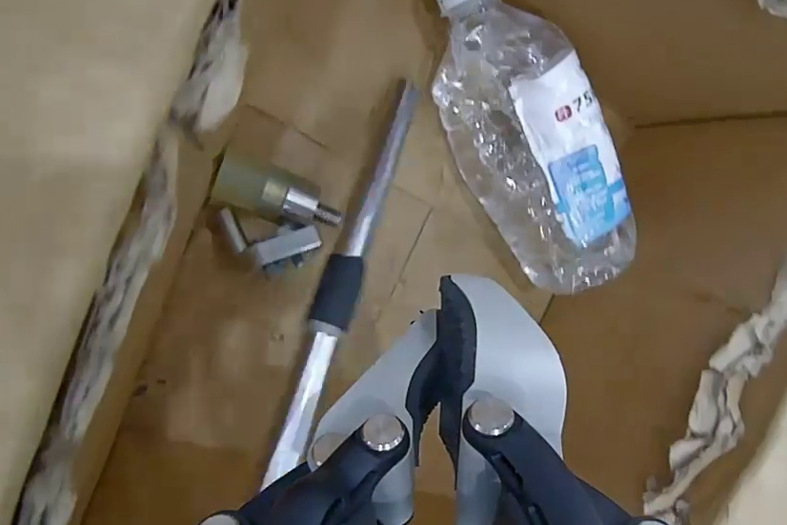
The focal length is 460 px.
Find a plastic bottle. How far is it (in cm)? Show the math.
Pixel: (531, 142)
Edges: (451, 146), (591, 90)
Size in pixels = sqrt((591 - 451)^2 + (146 - 90)^2) = 151 px
Physical size: about 7.5 cm
Depth = focal length * physical size / size in pixels = 460 * 7.5 / 151 = 22.8 cm
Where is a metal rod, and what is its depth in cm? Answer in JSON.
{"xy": [297, 425], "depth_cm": 24.7}
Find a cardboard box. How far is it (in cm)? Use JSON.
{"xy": [39, 45], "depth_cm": 7.6}
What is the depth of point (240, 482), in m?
0.240
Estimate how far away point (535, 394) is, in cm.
9.1
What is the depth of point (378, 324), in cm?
26.8
